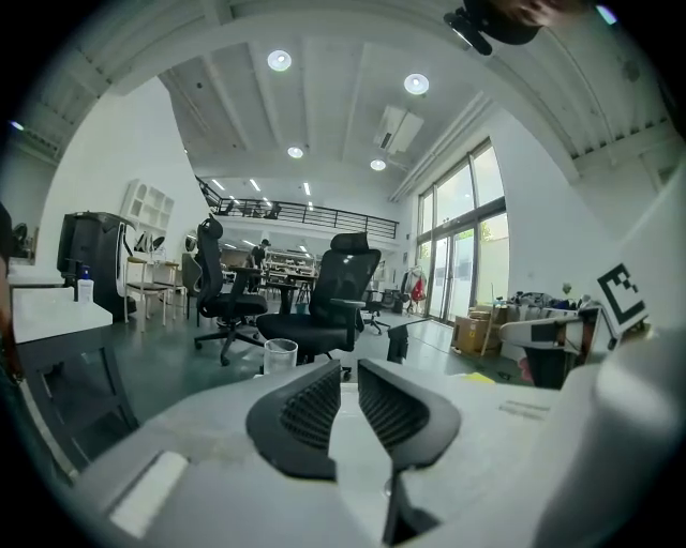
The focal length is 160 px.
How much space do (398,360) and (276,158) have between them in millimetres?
7407

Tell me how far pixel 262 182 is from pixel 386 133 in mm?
4917

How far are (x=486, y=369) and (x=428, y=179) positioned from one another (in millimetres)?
5193

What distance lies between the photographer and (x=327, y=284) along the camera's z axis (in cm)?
120.1

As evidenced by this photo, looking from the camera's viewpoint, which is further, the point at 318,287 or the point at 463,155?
the point at 463,155

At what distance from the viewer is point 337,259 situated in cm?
125.0

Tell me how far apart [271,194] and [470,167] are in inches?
260.77

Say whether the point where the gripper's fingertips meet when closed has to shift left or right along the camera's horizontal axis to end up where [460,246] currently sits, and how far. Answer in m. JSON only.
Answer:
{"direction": "right", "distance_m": 2.647}

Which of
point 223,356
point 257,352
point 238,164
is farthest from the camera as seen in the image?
point 238,164

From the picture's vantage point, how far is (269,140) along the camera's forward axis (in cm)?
466.1

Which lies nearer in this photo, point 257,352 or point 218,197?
point 257,352

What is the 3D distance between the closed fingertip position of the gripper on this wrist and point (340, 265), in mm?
1114

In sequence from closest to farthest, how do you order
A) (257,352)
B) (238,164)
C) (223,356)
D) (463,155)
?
1. (223,356)
2. (257,352)
3. (463,155)
4. (238,164)

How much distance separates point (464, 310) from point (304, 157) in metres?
7.184

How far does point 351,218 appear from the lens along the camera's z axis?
603.3cm

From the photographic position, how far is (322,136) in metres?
4.493

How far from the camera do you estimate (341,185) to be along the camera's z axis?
5.815 m

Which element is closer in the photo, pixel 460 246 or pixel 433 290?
pixel 460 246

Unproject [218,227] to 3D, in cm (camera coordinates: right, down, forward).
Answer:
(-111.9, -45.1, 112.6)

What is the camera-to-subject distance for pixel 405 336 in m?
0.307

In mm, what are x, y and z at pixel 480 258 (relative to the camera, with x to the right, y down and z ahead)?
(2693, -442, 2765)

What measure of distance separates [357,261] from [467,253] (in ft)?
10.857

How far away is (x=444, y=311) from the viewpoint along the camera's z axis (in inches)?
142.16

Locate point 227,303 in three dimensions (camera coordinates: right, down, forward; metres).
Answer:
(-0.869, 0.169, 0.996)

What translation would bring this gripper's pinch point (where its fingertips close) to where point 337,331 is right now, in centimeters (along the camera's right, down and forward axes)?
(-7.1, 21.7, 71.6)

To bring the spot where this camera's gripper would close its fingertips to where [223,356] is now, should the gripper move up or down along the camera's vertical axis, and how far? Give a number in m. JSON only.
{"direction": "down", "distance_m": 0.496}

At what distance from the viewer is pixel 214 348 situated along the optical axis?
1.101 m
